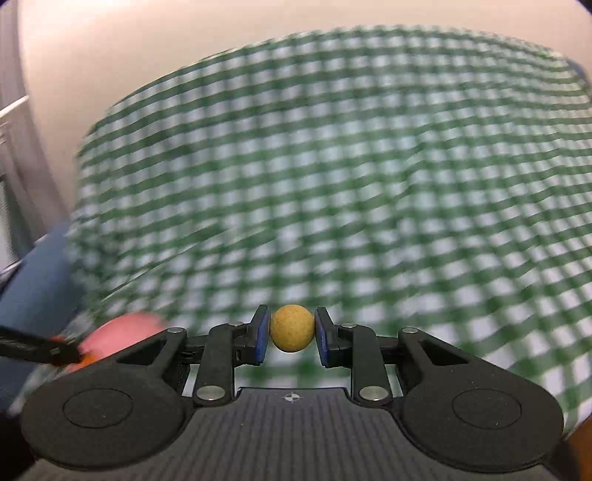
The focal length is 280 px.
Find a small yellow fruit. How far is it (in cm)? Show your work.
Pixel: (292, 323)
Endpoints: (292, 304), (292, 352)
Apparent span = 352 - 304 = 48 px
True span ≈ 2.3 cm
Depth = focal length * true span / apparent span = 280 * 2.3 / 48 = 13.4 cm
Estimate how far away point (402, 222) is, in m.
0.48
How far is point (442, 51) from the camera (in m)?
0.53
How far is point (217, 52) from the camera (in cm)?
63.1
